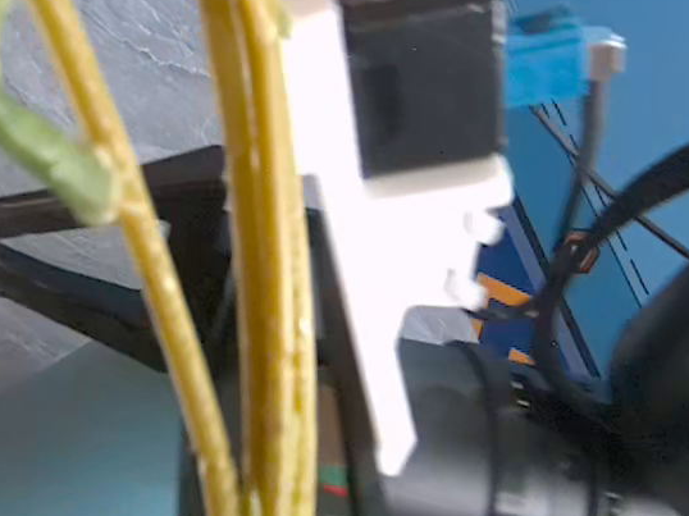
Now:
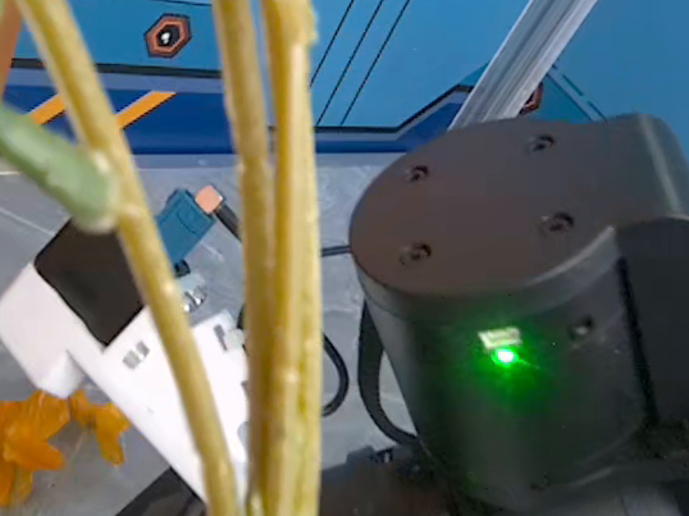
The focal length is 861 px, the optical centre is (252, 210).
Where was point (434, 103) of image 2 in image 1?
out of view
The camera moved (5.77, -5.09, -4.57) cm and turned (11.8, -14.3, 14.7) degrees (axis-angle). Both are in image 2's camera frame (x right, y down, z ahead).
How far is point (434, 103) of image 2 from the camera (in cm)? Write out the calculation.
In image 1: out of view, so can't triangulate
Depth by eye: about 101.7 cm
